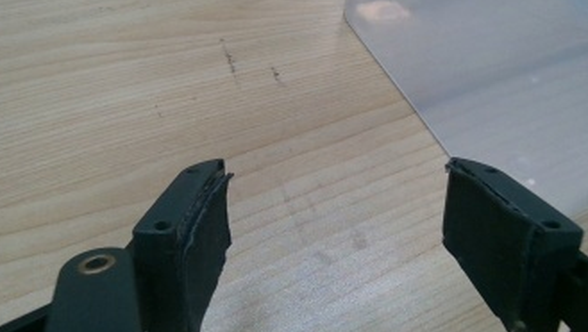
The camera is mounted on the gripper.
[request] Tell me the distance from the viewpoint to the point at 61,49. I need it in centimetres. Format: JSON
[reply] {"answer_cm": 21.7}
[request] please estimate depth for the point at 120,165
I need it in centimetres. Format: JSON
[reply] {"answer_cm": 17.7}
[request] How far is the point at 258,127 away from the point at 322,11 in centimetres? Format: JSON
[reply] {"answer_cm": 9.8}
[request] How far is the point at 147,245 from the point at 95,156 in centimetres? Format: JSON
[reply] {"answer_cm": 13.0}
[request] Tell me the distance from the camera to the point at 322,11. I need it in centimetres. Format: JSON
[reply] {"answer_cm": 23.9}
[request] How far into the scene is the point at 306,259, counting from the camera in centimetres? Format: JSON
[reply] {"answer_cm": 15.5}
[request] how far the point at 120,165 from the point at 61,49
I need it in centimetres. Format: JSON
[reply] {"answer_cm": 9.3}
